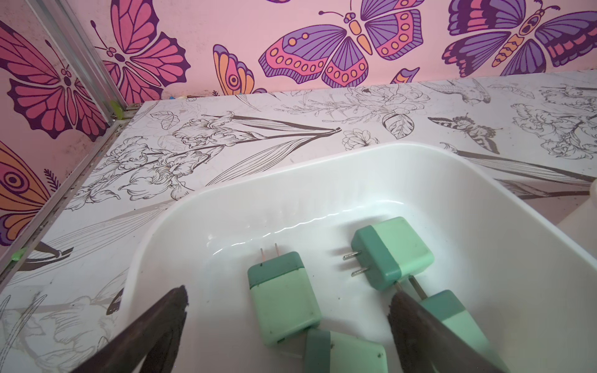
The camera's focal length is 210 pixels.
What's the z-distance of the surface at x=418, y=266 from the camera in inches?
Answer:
6.0
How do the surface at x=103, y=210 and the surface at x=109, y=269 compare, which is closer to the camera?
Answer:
surface at x=109, y=269
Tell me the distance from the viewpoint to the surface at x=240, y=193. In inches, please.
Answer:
6.7
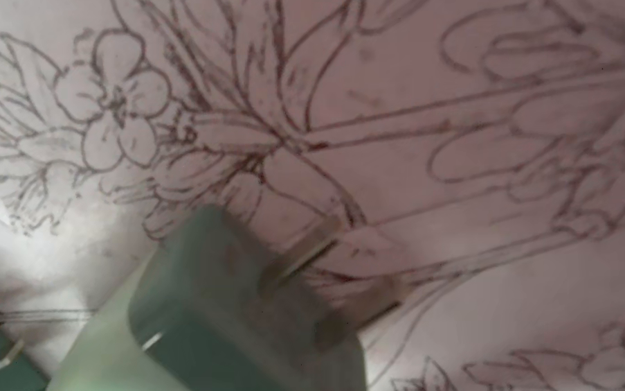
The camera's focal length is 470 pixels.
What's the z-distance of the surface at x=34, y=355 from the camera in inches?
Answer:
4.0
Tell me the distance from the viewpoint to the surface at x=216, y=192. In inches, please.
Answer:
3.3
